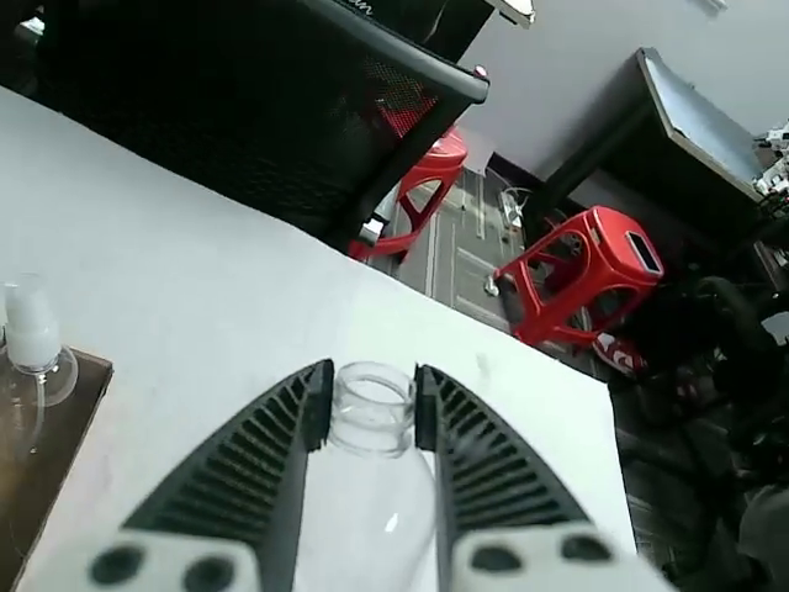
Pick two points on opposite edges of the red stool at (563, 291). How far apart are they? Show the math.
Actual span ≈ 45.5 cm
Opposite edges: (513, 328), (645, 234)
Apparent span = √((645 − 513)² + (328 − 234)²) = 162 px
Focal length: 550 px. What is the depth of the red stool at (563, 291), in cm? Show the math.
Distance from the camera = focal length × actual span / apparent span = 550 × 45.5 / 162 = 154.5 cm
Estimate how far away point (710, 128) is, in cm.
169.0
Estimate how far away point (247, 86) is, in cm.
58.8
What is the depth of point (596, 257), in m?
1.45
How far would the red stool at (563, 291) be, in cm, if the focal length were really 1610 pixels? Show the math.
Distance from the camera = focal length × actual span / apparent span = 1610 × 45.5 / 162 = 452.2 cm
